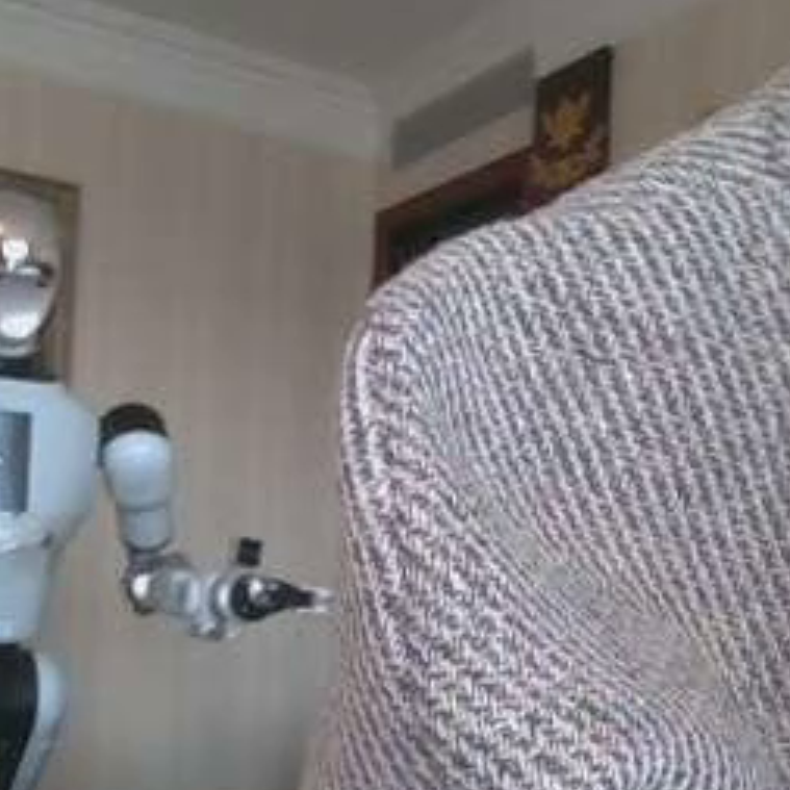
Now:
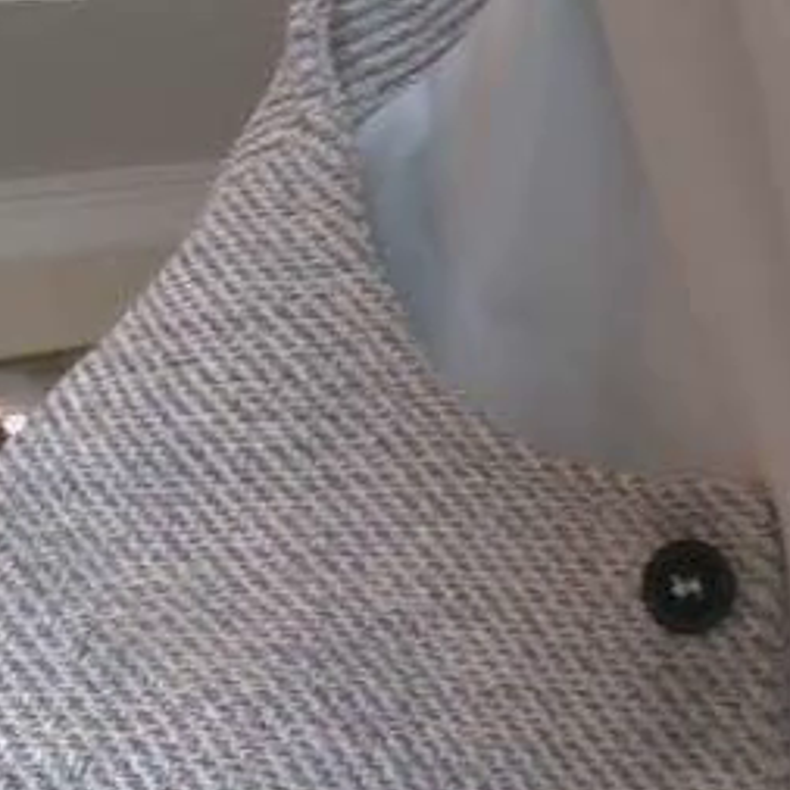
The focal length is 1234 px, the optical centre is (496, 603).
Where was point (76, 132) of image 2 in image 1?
out of view
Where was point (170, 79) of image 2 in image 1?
out of view
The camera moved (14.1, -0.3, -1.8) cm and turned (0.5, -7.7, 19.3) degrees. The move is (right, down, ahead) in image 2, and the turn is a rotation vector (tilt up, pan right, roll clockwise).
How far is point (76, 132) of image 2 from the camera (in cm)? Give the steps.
Same point in image 1: out of view, so can't triangulate
Depth ≈ 342.5 cm
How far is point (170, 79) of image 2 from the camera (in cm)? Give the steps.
Same point in image 1: out of view, so can't triangulate
Depth ≈ 330.9 cm
